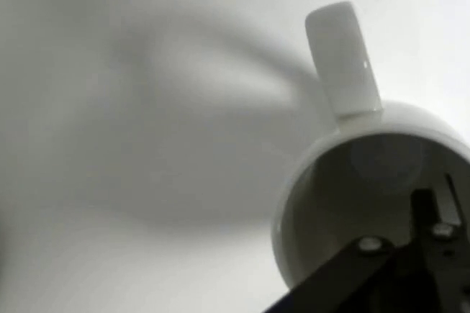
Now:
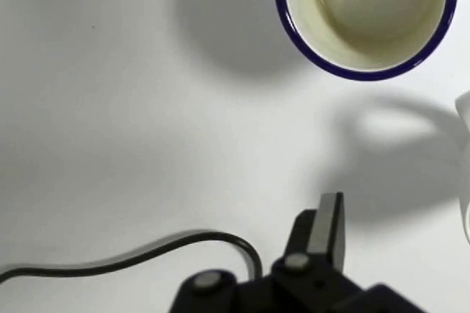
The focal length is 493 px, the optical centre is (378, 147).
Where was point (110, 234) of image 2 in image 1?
out of view
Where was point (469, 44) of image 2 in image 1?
out of view
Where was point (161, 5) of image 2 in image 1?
out of view
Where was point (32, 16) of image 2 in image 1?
out of view
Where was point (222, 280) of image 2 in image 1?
on the gripper
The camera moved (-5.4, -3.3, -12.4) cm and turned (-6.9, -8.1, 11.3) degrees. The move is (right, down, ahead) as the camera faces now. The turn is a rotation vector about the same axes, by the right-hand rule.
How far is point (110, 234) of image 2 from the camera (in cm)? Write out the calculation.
In image 1: out of view, so can't triangulate
Depth by eye ≈ 40.6 cm
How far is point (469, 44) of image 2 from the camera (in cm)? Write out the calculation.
In image 1: out of view, so can't triangulate
Depth by eye ≈ 33.5 cm
